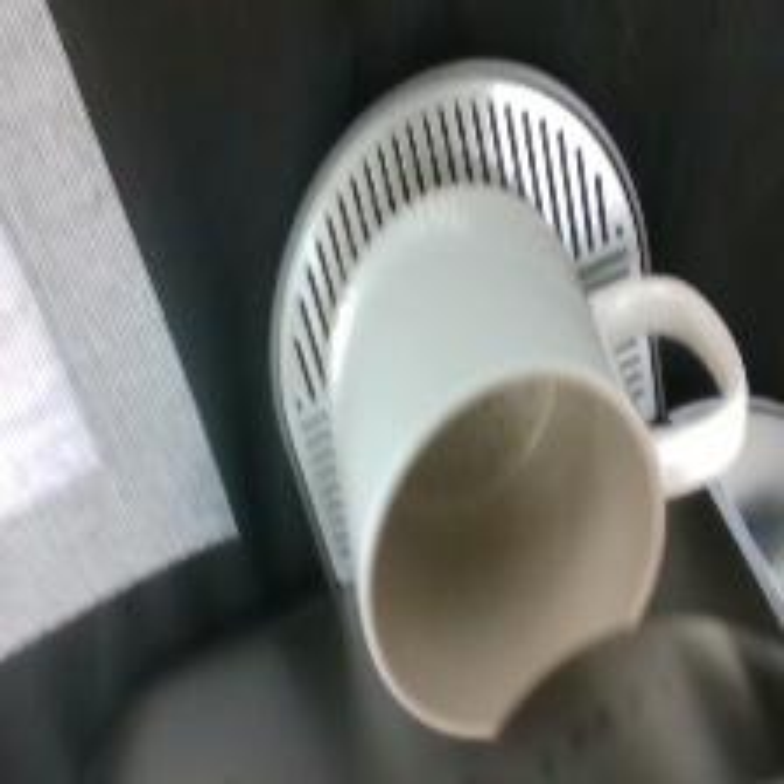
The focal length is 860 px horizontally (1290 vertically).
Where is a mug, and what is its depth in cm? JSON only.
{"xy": [505, 488], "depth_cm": 34.2}
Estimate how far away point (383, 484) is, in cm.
24.5
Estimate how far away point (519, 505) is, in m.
0.336
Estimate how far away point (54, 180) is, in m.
0.314
